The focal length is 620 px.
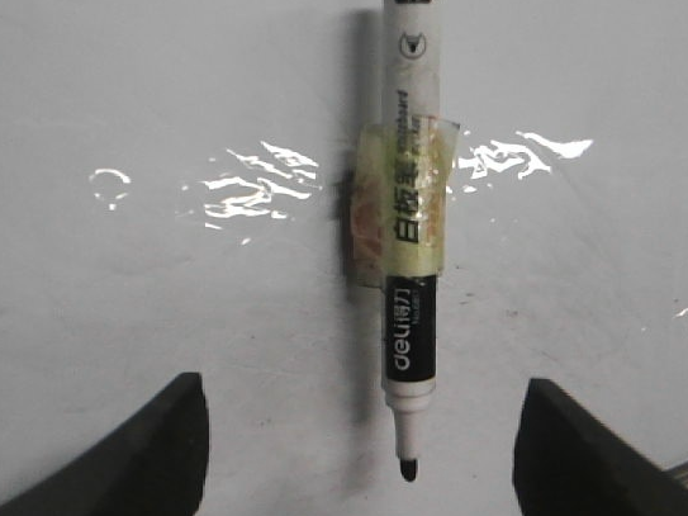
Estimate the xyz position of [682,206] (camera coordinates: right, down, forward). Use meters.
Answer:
(0.132, -0.020, 0.240)

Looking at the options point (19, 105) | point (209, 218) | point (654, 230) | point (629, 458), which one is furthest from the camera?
point (654, 230)

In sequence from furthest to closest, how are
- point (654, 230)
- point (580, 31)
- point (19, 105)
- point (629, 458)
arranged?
1. point (654, 230)
2. point (580, 31)
3. point (19, 105)
4. point (629, 458)

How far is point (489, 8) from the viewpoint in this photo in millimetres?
193

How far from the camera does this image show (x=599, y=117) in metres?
0.217

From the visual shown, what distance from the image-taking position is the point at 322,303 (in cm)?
18.5

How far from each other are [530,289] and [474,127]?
0.200ft

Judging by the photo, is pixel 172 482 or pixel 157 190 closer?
pixel 172 482

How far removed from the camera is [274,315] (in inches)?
7.06

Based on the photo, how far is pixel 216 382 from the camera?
0.575ft

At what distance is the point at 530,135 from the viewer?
20.7cm

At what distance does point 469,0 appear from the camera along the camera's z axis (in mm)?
190

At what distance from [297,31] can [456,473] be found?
6.02 inches

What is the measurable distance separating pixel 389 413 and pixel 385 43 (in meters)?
0.113

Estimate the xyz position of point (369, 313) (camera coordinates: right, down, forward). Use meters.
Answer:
(0.008, 0.017, 0.192)

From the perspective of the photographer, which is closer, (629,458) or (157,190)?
(629,458)

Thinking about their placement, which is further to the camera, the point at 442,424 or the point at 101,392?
the point at 442,424

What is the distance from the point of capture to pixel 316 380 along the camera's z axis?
189 millimetres

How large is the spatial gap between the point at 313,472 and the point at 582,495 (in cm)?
11.9

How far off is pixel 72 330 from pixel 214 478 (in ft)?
0.190

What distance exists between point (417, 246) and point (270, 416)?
0.222 ft

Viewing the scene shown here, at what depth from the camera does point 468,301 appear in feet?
0.680

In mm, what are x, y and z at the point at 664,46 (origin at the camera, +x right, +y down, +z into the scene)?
(117, -77, 224)
